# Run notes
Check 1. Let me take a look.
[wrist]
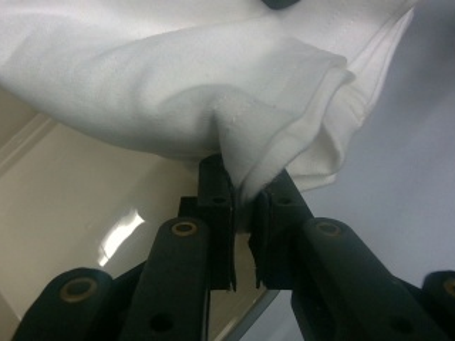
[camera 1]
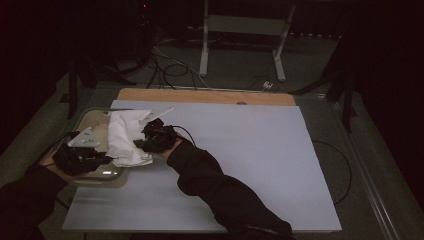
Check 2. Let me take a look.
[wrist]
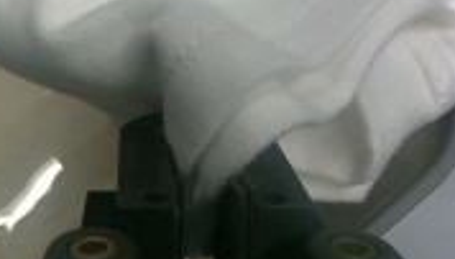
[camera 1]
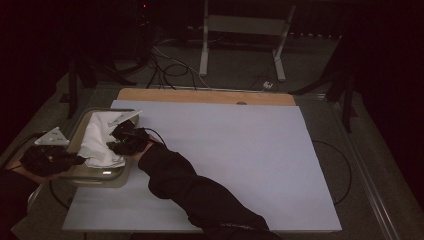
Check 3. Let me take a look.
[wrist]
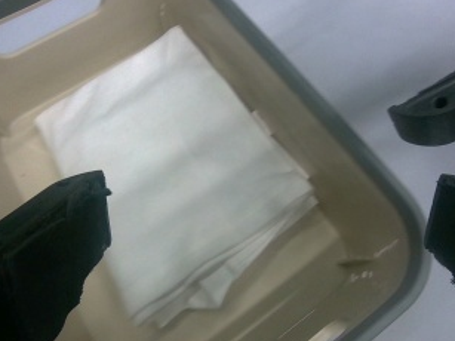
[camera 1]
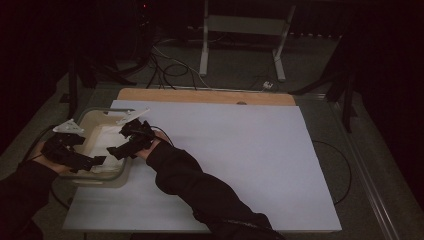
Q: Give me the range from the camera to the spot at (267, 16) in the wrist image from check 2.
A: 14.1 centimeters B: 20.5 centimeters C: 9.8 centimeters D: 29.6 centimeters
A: C
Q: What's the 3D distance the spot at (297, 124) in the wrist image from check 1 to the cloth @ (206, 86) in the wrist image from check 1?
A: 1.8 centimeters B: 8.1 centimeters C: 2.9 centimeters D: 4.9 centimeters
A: C
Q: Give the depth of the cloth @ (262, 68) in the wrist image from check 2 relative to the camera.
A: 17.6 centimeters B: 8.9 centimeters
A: B
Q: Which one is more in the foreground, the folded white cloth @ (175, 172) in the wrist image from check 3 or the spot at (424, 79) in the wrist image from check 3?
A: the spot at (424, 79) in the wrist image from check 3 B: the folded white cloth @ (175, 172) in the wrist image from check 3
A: B
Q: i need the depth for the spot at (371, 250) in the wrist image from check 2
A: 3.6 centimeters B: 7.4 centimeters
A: B
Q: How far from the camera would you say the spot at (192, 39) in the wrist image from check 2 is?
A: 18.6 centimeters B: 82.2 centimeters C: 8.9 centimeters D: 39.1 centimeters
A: C
